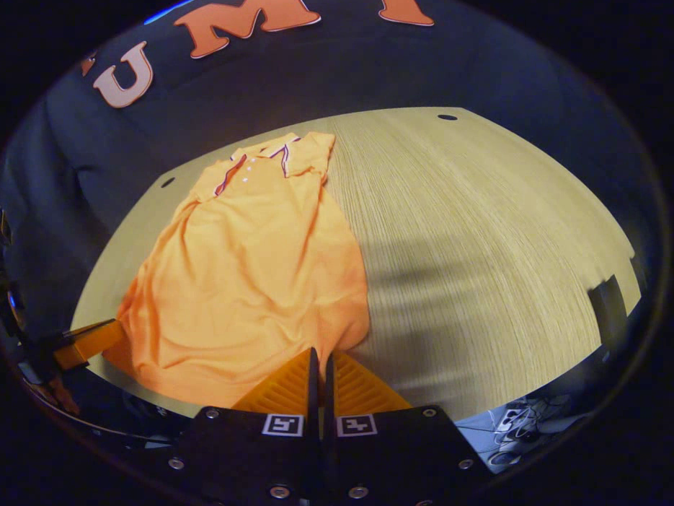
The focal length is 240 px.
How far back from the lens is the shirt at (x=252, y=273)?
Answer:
22.8 cm
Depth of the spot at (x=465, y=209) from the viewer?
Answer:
23.5 cm
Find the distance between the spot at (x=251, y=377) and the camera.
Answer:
15.4 cm
